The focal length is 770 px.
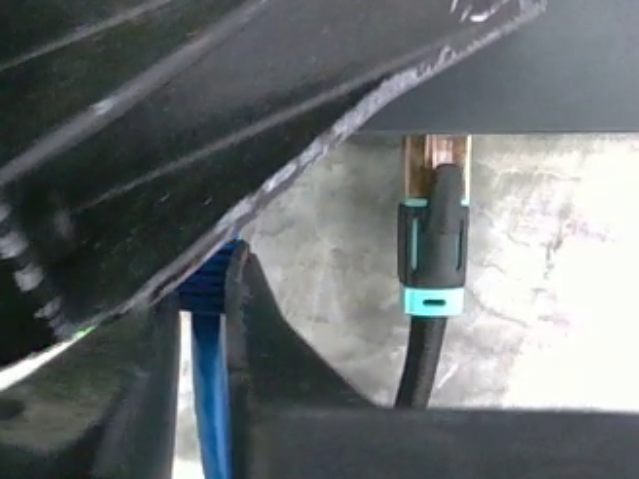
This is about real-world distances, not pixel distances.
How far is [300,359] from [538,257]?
8.5cm

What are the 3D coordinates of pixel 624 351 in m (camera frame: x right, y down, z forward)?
(0.063, 0.023, 0.168)

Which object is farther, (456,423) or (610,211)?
(610,211)

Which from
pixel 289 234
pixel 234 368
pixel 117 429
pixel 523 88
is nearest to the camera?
pixel 117 429

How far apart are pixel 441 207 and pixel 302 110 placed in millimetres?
55

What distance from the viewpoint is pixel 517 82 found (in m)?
0.134

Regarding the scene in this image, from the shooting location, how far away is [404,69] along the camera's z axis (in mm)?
98

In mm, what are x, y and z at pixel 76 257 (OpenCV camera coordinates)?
(-26, 2, 81)

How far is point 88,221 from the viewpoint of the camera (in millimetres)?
81

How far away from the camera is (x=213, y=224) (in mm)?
88

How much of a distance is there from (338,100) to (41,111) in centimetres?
3.8

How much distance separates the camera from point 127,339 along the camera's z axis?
0.097 metres

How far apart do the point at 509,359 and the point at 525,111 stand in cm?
5.7

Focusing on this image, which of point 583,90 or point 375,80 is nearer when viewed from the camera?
point 375,80

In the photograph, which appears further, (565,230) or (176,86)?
(565,230)

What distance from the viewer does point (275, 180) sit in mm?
91

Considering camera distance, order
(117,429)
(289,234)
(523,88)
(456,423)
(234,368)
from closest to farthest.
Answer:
(456,423) < (117,429) < (234,368) < (523,88) < (289,234)

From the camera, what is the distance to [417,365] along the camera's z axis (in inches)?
6.05

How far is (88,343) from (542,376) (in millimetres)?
106

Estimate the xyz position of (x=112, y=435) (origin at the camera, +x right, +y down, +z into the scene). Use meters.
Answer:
(-0.018, 0.017, 0.065)

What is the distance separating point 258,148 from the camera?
9.0 centimetres

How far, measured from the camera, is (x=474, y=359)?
6.56 inches

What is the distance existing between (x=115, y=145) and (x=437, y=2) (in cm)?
4.4
